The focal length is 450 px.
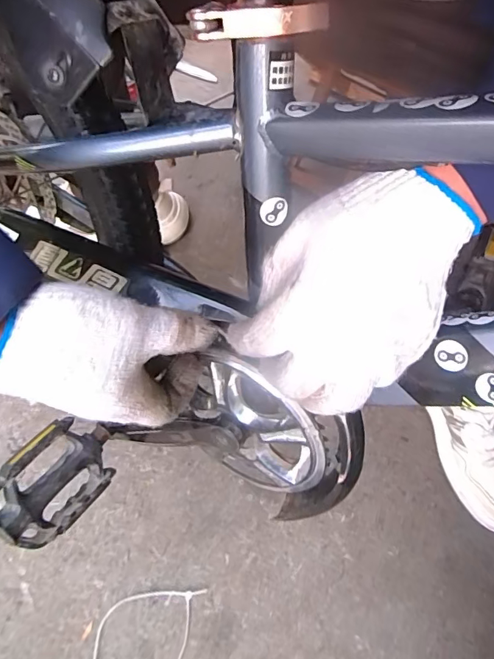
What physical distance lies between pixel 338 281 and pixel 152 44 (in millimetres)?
189

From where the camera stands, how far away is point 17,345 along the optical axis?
231 mm

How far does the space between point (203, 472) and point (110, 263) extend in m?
0.387

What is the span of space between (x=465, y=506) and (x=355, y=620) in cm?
19.5

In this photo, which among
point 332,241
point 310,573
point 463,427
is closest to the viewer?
point 332,241

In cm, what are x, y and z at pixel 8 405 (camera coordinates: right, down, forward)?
(-34.6, 10.6, 69.3)

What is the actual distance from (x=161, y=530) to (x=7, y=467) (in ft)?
0.937

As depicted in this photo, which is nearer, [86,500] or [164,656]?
[86,500]

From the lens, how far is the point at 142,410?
0.966 feet

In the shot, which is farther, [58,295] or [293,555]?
[293,555]

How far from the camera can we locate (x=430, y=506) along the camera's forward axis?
1.968ft

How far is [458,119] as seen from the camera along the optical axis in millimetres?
188

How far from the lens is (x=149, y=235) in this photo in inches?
14.43

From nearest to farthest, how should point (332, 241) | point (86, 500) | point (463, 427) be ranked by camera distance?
point (332, 241) → point (86, 500) → point (463, 427)

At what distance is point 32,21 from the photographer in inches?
9.78

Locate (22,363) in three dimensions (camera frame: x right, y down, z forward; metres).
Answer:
(-0.111, 0.016, 0.235)

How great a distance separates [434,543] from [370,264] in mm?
495

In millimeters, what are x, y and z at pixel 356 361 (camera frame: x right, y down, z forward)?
(63, 17, 256)

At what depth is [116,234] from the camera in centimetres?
35.4

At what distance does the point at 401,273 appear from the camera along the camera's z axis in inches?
9.39

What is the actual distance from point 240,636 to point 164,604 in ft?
0.326

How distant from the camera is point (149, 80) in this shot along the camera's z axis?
27.3cm
